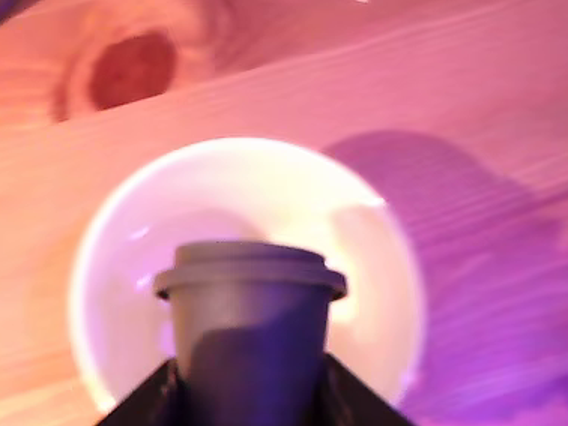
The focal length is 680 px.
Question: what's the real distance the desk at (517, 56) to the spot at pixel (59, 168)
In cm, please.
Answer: 18.1

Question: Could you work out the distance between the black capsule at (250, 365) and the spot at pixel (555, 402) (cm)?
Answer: 17.0

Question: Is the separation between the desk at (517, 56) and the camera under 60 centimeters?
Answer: Yes

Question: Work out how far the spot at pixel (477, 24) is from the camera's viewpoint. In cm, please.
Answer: 27.7

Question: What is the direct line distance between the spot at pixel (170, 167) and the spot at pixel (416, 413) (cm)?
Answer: 12.8

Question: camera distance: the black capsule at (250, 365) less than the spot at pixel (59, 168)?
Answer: Yes

